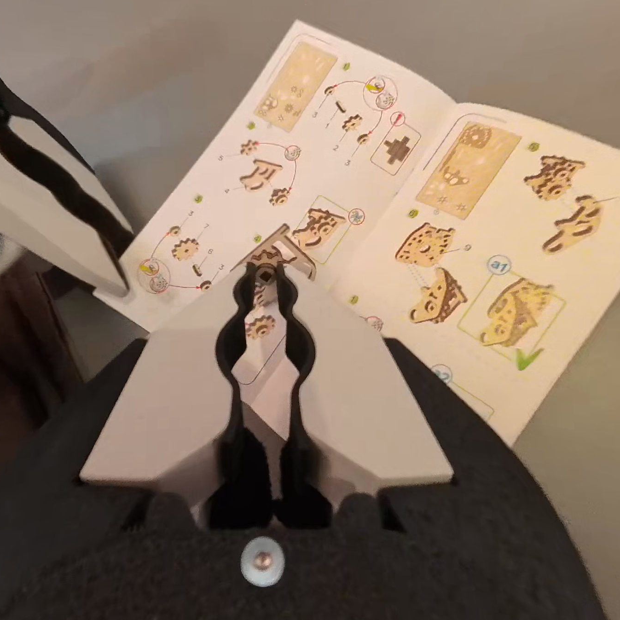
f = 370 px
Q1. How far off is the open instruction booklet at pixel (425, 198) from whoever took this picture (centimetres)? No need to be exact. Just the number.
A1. 17

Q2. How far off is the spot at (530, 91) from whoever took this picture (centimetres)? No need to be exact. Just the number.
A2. 17

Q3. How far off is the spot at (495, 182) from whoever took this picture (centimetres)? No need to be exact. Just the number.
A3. 17

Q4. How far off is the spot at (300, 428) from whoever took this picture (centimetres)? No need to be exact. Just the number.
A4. 7

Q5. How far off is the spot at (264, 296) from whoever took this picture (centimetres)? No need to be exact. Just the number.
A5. 17

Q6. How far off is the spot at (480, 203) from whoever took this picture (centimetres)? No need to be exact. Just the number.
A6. 16

